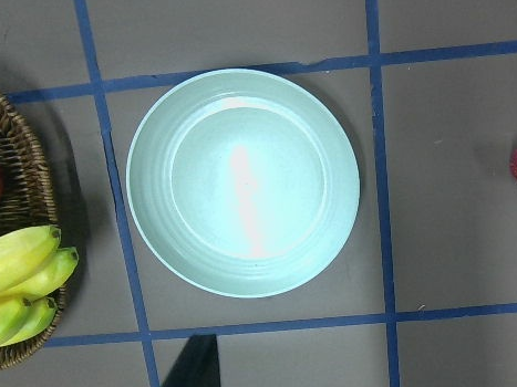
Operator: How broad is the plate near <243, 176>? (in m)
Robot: 0.196 meters
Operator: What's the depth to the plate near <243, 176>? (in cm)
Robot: 45.2 centimeters
